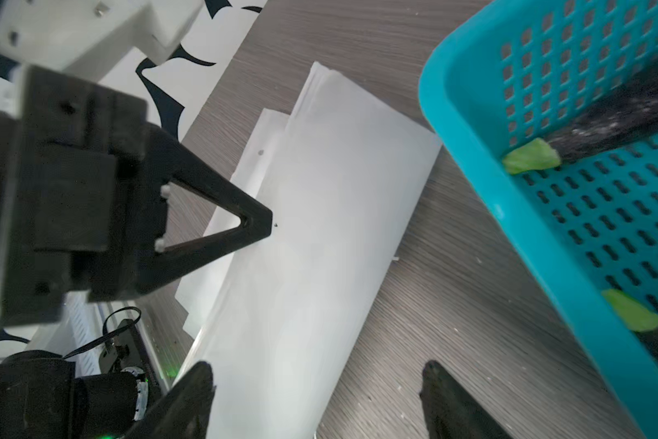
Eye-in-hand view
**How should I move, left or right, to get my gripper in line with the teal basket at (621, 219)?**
right

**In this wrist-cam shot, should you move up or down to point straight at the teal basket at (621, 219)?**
up

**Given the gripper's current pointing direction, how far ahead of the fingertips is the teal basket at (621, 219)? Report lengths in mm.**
89mm

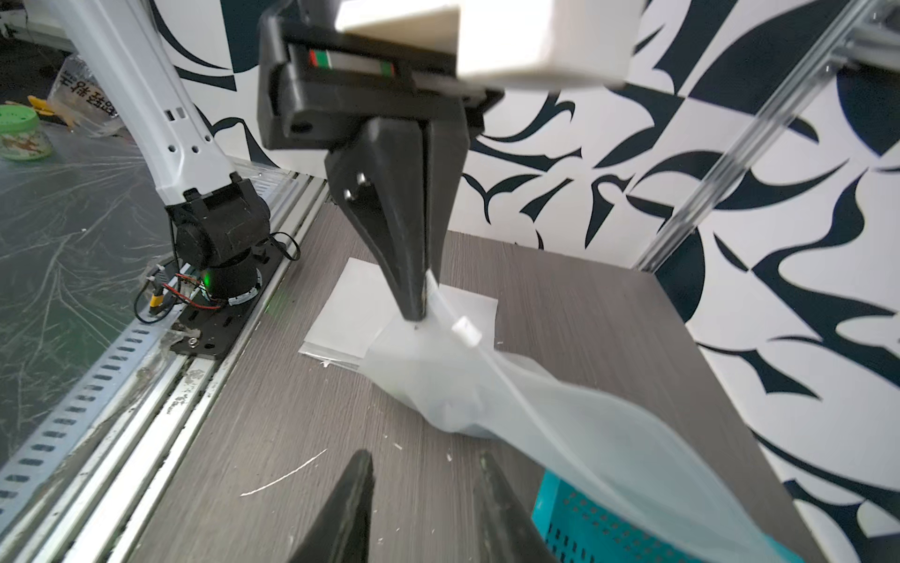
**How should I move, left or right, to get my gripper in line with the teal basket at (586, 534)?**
right

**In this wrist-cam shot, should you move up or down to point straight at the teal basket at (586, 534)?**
down

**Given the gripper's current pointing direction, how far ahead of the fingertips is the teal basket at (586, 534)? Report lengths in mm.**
119mm

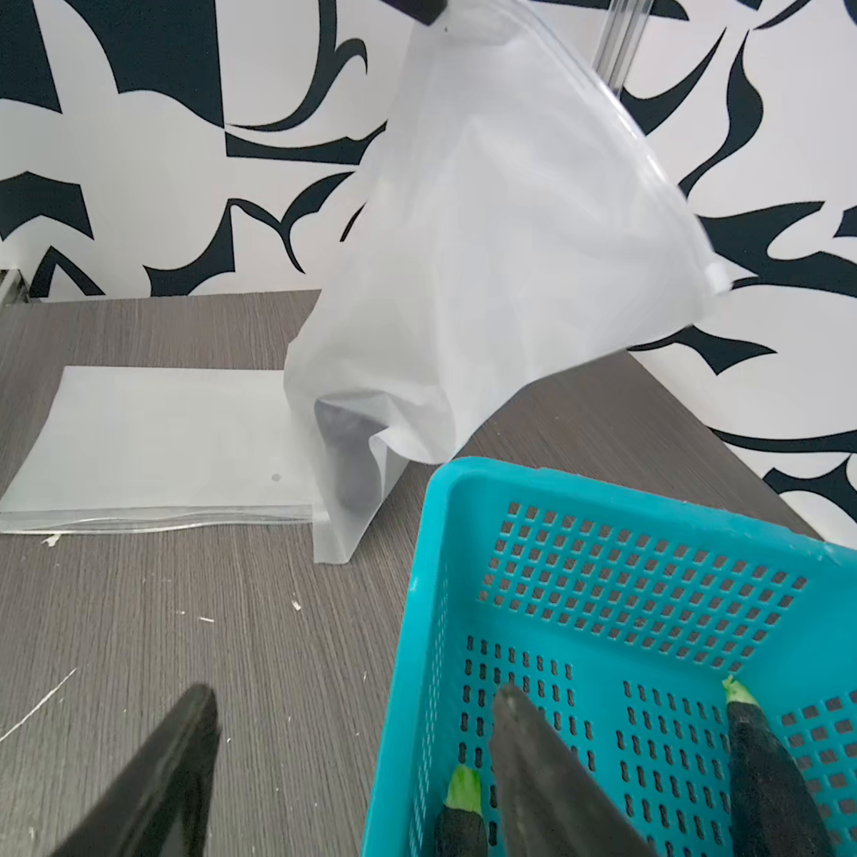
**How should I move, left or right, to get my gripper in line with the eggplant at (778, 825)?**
right

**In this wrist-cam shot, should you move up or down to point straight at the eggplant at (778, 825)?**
down

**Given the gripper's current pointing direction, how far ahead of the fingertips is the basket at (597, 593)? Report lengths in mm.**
164mm

